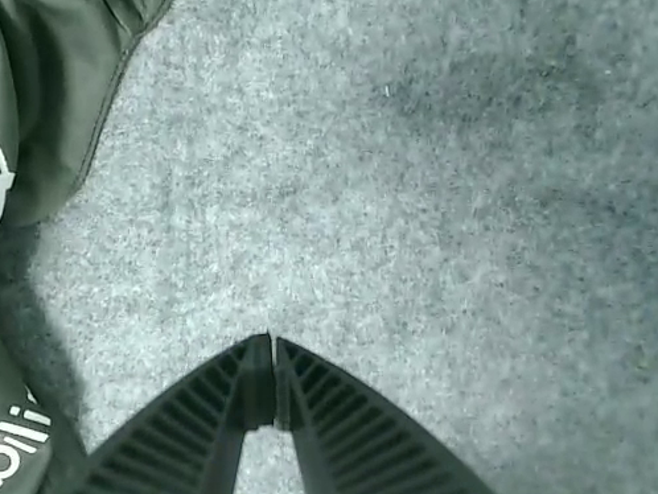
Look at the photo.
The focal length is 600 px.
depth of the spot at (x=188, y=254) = 8 in
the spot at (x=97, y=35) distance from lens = 7 in
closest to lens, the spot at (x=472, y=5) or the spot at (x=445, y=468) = the spot at (x=445, y=468)
